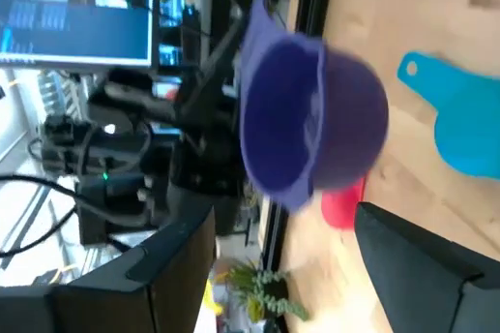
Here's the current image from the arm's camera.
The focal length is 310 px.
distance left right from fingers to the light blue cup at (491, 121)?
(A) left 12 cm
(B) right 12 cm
B
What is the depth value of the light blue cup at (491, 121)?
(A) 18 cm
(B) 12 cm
A
